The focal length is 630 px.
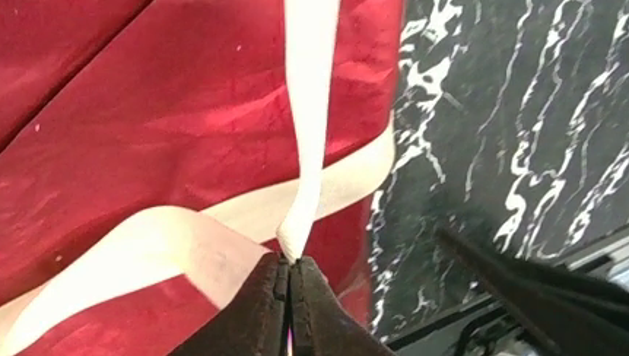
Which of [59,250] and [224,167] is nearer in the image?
[59,250]

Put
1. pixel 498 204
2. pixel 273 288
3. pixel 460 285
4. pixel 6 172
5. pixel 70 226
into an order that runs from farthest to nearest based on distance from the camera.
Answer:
pixel 460 285 > pixel 498 204 > pixel 70 226 > pixel 6 172 > pixel 273 288

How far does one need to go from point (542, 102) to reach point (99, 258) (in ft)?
0.985

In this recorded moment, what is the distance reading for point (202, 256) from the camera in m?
0.236

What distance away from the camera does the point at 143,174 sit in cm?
21.5

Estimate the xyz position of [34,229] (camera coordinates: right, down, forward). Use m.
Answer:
(-0.096, 0.018, 0.213)

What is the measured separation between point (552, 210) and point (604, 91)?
113 mm

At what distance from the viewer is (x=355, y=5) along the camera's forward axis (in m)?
0.208

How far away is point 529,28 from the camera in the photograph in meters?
0.357

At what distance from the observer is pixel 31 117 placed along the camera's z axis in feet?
0.590

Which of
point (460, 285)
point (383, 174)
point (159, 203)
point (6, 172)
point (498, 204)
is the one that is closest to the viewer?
point (6, 172)

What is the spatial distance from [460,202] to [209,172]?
0.241 meters

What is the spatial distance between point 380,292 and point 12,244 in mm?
283

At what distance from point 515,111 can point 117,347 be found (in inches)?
10.76

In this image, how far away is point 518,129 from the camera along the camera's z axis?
41.4 cm

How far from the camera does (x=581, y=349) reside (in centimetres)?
20.1

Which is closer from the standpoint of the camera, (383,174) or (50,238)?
(50,238)

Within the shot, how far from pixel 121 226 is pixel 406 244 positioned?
242mm

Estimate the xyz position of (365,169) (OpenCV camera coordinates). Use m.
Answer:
(0.020, -0.003, 0.254)

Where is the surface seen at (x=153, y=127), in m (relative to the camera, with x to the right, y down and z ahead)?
(-0.053, -0.016, 0.206)

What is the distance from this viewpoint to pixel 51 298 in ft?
0.748

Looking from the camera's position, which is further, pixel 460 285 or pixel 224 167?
pixel 460 285

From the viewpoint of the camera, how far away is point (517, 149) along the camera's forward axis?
429 mm
